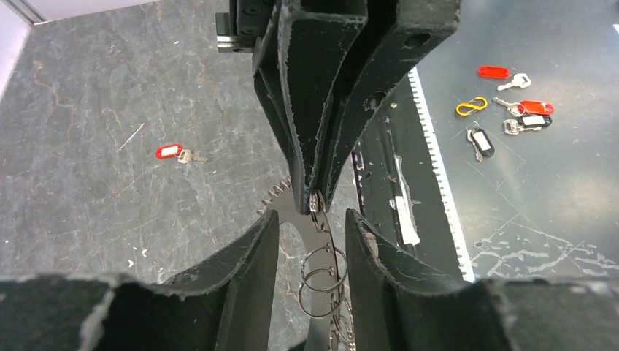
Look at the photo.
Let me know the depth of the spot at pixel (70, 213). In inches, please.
About 20.4 inches.
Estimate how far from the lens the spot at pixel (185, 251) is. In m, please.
About 0.465 metres.
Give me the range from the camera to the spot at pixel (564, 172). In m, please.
About 0.440 metres.
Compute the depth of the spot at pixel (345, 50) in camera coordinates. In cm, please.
About 9.2 centimetres.
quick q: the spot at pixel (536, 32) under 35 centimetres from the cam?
No.
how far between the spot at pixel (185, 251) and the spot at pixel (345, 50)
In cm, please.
About 44.9 centimetres.
